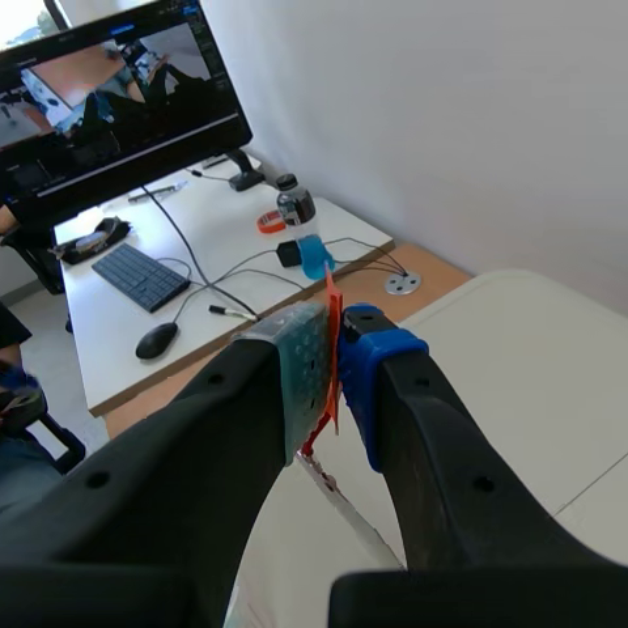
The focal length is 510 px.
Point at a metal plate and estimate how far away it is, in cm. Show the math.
Position in the image: (398, 284)
Edges: (385, 286), (422, 280)
Size in pixels = sqrt((422 - 385)**2 + (286 - 280)**2) = 37 px
Actual size ~ 7.5 cm
Depth = focal length * actual size / size in pixels = 510 * 7.5 / 37 = 103.4 cm
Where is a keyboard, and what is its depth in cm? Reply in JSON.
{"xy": [145, 280], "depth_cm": 123.4}
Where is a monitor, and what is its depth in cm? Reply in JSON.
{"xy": [81, 114], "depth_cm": 116.7}
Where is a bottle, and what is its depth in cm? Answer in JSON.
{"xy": [296, 206], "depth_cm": 98.3}
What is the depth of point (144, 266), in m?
1.297
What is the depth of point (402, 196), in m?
1.058
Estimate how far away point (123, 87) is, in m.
1.182
